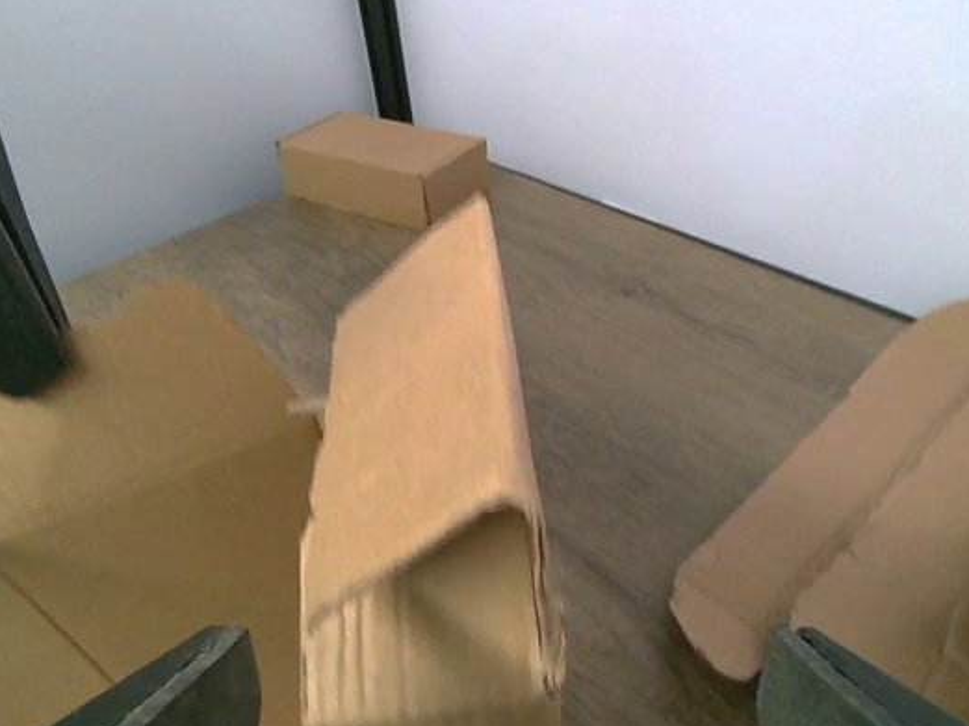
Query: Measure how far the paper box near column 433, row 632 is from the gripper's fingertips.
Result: Estimated at 4.6 cm.
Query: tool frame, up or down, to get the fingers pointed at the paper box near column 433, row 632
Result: The gripper should go down.
